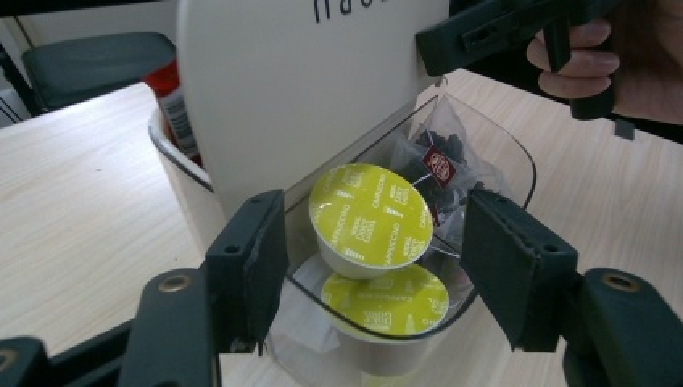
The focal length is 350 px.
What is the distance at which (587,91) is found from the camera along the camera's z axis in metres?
0.21

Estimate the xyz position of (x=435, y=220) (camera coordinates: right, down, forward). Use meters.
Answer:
(0.050, 0.014, 0.185)

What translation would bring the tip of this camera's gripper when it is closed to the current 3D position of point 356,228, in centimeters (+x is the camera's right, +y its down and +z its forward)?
(-0.3, 0.7, 3.0)

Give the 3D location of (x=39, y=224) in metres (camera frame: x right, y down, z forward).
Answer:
(-0.240, 0.025, 0.275)

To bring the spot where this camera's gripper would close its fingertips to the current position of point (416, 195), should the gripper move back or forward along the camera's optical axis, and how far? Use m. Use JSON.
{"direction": "forward", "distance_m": 0.046}

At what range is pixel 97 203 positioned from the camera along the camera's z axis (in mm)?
294

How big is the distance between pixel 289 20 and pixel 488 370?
22.4cm

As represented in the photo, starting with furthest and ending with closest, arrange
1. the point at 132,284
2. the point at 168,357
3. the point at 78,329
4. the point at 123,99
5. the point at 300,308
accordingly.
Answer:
the point at 123,99
the point at 132,284
the point at 78,329
the point at 300,308
the point at 168,357

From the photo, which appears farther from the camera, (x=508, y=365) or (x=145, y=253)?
(x=145, y=253)

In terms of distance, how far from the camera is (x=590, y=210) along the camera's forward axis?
12.45 inches

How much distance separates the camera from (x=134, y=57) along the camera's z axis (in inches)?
39.76

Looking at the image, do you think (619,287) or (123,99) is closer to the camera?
(619,287)

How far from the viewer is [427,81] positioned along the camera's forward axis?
0.21 m

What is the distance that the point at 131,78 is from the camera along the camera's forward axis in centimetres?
92.4

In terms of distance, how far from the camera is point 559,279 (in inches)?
2.69

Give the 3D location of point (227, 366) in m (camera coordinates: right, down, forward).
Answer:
(-0.068, 0.104, 0.209)

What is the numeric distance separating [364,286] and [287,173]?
0.194 feet

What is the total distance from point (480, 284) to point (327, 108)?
0.288 ft

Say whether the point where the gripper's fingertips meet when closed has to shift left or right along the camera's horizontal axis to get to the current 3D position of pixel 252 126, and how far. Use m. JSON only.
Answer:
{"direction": "left", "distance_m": 0.039}

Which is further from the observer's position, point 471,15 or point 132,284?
point 132,284

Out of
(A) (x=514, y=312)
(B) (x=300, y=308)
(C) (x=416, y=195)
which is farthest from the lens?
(C) (x=416, y=195)

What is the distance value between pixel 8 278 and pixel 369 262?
26.6 cm

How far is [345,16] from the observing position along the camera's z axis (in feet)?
0.43

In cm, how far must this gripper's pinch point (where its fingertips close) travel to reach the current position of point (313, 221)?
3.8

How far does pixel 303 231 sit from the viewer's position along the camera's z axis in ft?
0.55

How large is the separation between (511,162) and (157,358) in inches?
7.73

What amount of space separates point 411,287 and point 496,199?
0.07m
